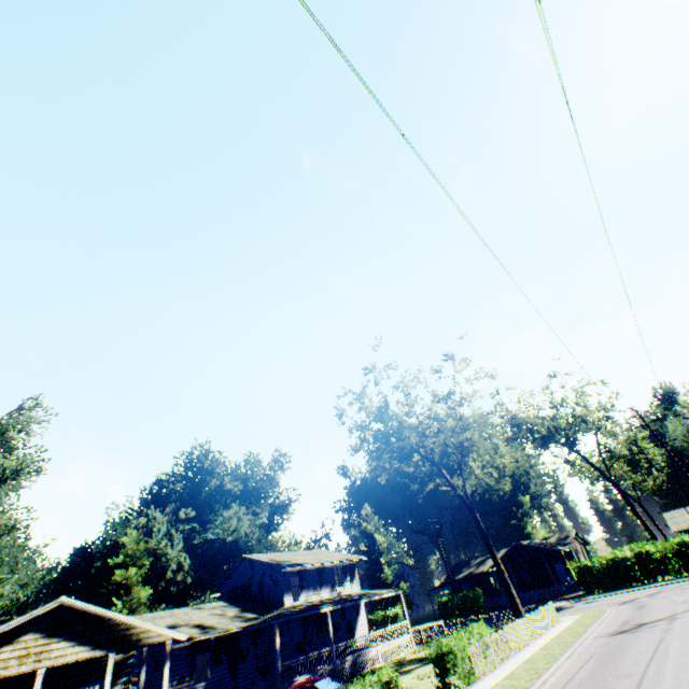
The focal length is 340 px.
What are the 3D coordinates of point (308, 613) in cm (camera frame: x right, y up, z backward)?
(-266, -1982, -2542)

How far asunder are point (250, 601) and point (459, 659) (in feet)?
73.4

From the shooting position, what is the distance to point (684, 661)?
41.2ft

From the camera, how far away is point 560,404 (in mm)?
48938

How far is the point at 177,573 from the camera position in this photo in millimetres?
41312

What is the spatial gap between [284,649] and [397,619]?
98.0ft

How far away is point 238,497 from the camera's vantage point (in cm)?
5303

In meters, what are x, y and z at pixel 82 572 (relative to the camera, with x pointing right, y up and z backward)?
(-32.55, -28.28, -42.78)

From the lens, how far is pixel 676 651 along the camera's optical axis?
1373 cm

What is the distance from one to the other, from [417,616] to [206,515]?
53.3 meters

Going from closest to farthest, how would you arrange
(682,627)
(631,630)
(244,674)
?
(682,627), (631,630), (244,674)

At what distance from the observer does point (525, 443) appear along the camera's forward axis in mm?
56781

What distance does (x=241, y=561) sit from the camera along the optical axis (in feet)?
115

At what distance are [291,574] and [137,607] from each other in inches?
686

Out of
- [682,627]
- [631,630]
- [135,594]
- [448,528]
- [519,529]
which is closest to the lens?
[682,627]

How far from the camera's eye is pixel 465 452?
35.1 m

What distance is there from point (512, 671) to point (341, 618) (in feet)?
70.2

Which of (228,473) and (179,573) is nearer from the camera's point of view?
(179,573)

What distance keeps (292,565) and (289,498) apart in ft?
75.9

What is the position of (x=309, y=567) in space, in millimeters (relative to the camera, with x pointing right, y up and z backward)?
(-3383, -21601, -33312)

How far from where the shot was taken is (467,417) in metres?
31.0

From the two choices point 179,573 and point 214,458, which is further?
point 214,458

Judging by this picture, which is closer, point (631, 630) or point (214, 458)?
point (631, 630)
